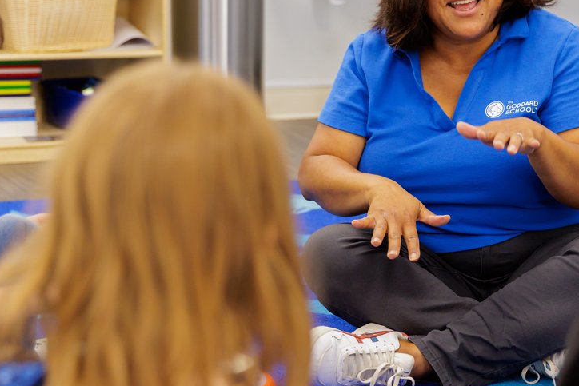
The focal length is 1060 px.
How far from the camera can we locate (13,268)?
0.64 metres

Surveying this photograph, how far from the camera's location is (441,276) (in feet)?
5.45

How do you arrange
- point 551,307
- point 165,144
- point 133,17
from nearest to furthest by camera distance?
point 165,144, point 551,307, point 133,17

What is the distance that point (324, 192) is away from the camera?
167 centimetres

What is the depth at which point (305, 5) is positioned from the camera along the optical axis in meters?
3.79

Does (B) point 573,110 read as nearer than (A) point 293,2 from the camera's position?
Yes

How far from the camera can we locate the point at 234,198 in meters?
0.59

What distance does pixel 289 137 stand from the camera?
3.41 m

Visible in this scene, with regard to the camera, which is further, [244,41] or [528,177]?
[244,41]

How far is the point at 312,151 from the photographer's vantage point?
1743 mm

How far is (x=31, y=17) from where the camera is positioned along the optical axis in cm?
305

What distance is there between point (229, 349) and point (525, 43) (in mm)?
1184

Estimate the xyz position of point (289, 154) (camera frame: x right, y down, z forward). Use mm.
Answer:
(2, -112, 3110)

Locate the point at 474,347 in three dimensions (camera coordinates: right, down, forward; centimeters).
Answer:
(27, 23, 155)

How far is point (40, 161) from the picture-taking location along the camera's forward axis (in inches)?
125

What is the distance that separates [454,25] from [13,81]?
1.86 m

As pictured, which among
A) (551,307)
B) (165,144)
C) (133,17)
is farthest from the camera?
(133,17)

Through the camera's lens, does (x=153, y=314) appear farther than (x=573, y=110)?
No

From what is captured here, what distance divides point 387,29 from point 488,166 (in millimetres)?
295

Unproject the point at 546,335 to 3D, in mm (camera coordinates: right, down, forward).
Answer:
(379, 210, 1538)

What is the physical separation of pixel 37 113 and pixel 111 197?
2.91 metres

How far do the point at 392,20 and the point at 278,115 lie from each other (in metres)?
2.07

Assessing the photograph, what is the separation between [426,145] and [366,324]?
0.30 meters
